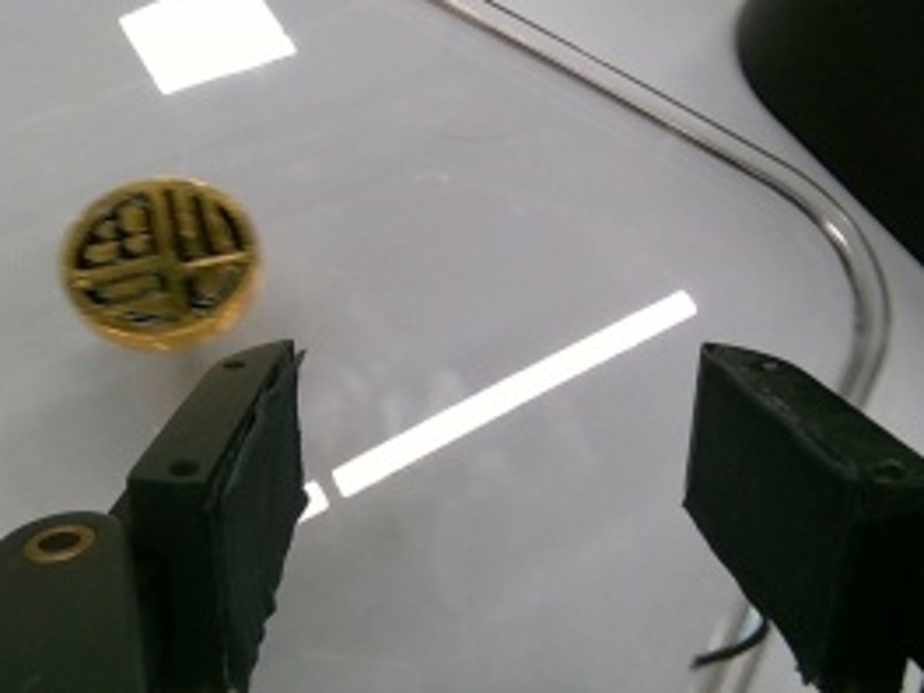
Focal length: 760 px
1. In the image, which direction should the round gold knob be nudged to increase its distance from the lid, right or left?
Left
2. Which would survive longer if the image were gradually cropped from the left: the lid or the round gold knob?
The lid
